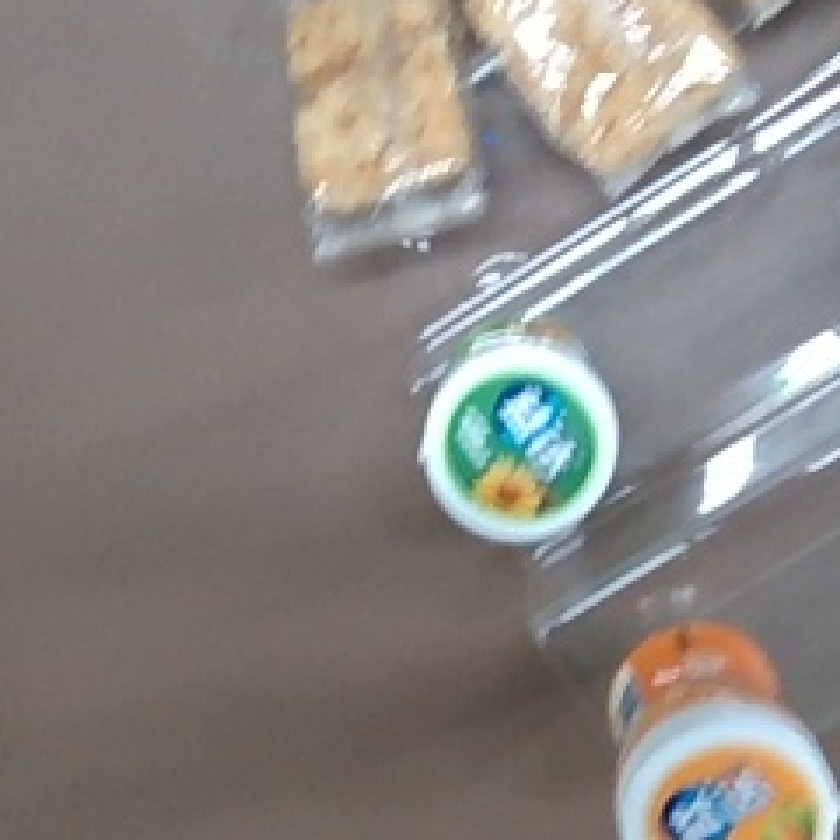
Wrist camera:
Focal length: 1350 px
Query: Going by the picture, should the orange bottle @ (719,796) be shifted left or right to make it more off-centre?
Result: right
Query: An instruction says 'move ___ from the orange bottle @ (719,796) to reach the green gum @ (523,442)' in the camera's view. Which word would make it wrong, left or right?
Result: right
